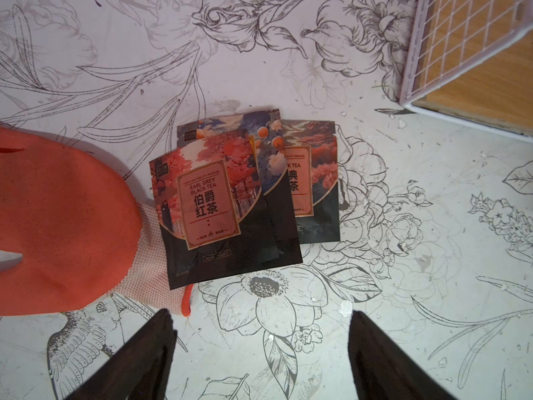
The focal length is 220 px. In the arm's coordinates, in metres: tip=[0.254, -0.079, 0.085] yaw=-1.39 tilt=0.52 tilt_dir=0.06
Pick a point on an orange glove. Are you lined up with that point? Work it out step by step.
Orange glove: pixel (39, 215)
Going straight down, the gripper lands at: (256, 270)
Error right in the image: about -0.148 m
Error up in the image: about 0.041 m
Image right, in the arm's axes = (cos(yaw), sin(yaw)) = (cos(-1.39), sin(-1.39)) = (0.180, -0.984)
Image up, in the arm's axes = (-sin(yaw), cos(yaw)) = (0.984, 0.180)
Move = error right * image right + error up * image up = -0.148 * (0.180, -0.984) + 0.041 * (0.984, 0.180) = (0.014, 0.153) m
New position = tip + move = (0.254, -0.079) + (0.014, 0.153) = (0.268, 0.074) m
Distance to move = sqrt(0.014^2 + 0.153^2) = 0.154 m
Lined up (within 0.02 m)? 0.154 >= 0.02, so no
